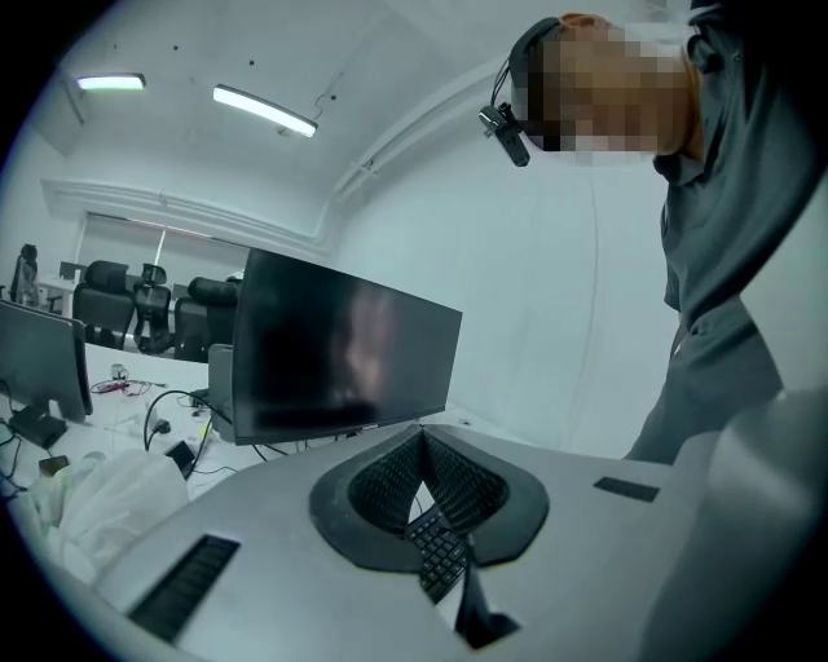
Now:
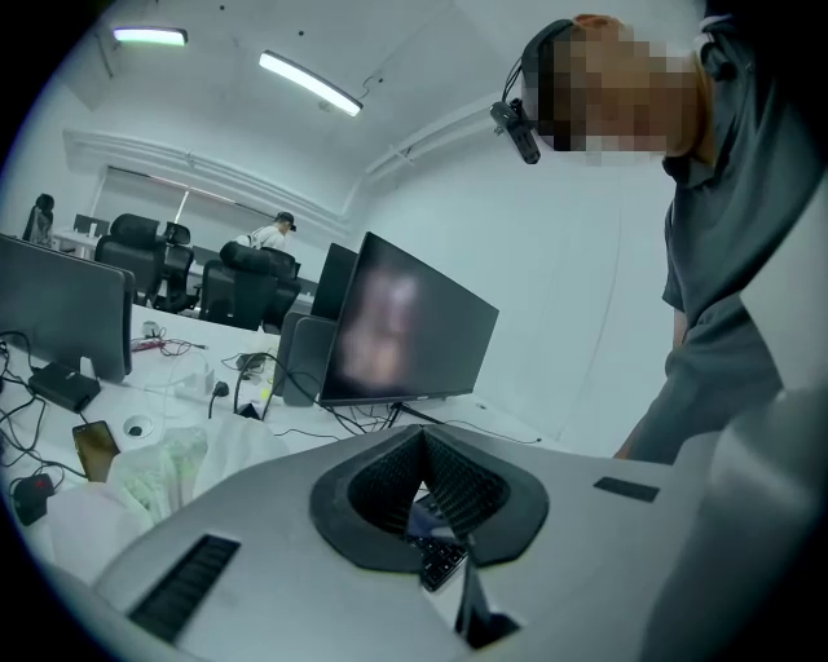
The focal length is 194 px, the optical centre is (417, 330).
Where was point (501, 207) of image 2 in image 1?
[465, 203]
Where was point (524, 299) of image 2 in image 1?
[499, 296]
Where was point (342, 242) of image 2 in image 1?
[321, 264]
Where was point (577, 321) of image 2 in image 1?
[562, 311]
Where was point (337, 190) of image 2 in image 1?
[308, 213]
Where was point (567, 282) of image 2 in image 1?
[544, 269]
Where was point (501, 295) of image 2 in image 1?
[473, 299]
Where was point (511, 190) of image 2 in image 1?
[474, 184]
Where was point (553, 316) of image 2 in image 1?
[533, 309]
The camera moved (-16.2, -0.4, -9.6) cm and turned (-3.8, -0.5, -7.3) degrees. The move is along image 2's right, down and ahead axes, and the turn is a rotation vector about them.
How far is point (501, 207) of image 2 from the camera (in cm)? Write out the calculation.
In image 1: (465, 203)
Lens distortion: too large to triangulate
Depth by eye ≈ 126.5 cm
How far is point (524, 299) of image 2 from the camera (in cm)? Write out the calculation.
In image 1: (499, 296)
Lens distortion: too large to triangulate
Depth by eye ≈ 104.9 cm
